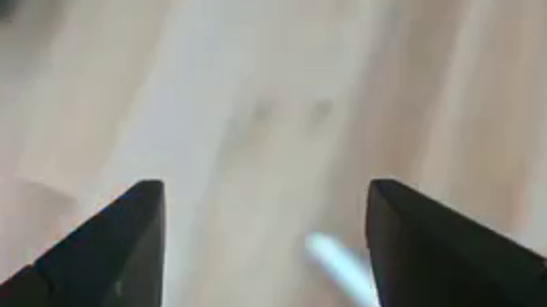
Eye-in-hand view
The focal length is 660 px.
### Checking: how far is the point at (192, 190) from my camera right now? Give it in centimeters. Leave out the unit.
28.4

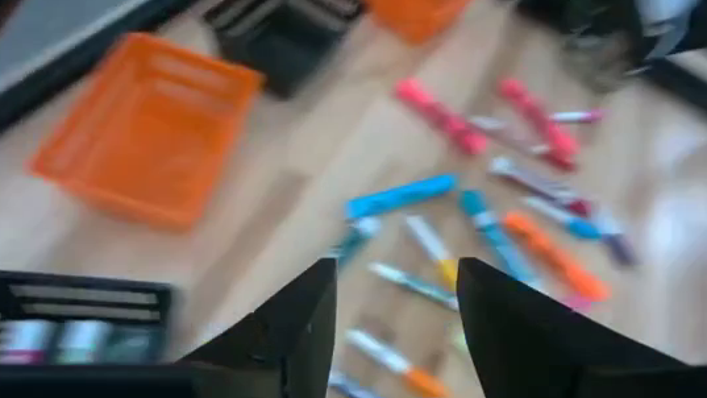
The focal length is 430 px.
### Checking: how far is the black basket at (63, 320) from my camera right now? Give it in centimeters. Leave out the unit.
28.0

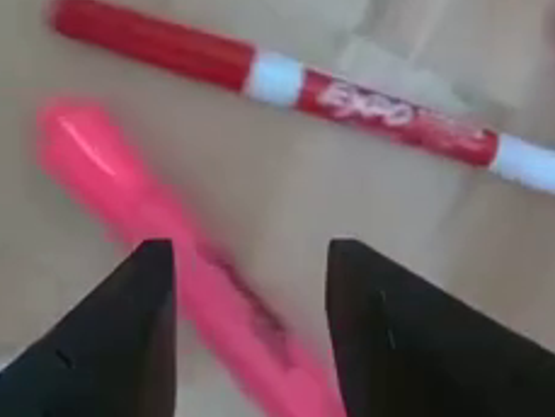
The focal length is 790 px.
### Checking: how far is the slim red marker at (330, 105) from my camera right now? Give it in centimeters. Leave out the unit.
18.1

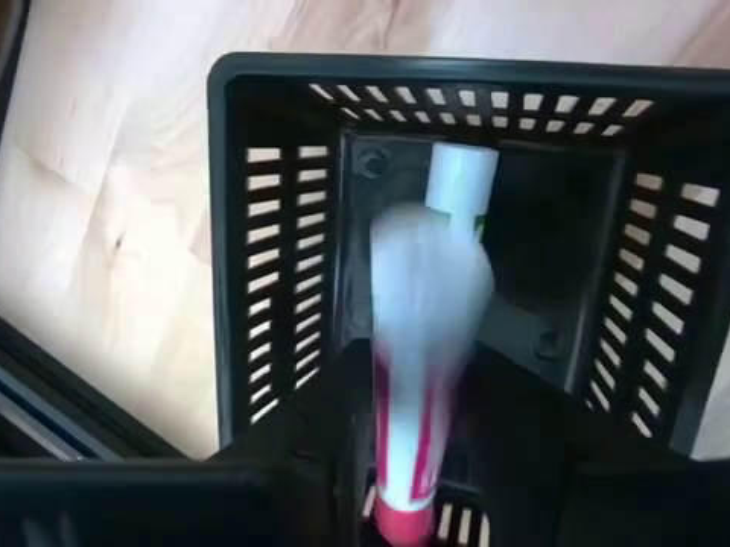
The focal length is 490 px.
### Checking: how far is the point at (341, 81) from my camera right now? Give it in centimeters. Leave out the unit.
10.7

